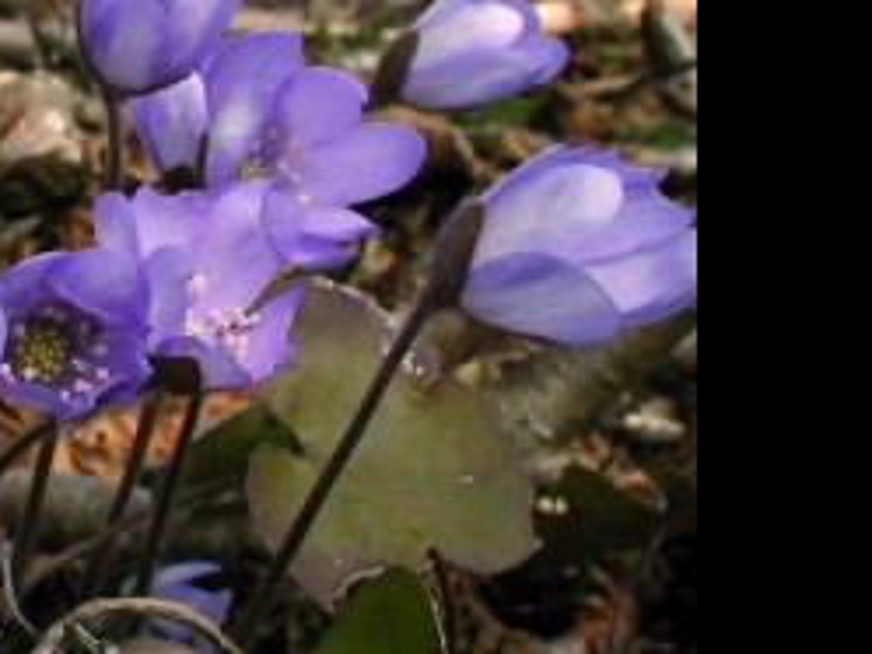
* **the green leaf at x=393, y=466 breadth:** 1.7 inches.
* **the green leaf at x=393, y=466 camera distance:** 16.5 inches.
